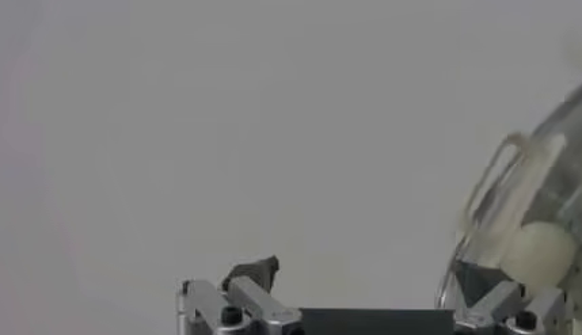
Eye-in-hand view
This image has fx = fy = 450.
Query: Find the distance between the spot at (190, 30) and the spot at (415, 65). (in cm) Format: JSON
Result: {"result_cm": 34.2}
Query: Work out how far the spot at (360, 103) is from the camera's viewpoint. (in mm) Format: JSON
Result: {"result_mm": 670}
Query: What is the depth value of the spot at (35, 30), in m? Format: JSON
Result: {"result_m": 0.674}
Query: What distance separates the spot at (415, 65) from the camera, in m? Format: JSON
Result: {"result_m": 0.668}
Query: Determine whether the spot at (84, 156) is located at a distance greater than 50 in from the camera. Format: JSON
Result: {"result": false}
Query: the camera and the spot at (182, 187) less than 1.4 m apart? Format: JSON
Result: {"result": true}
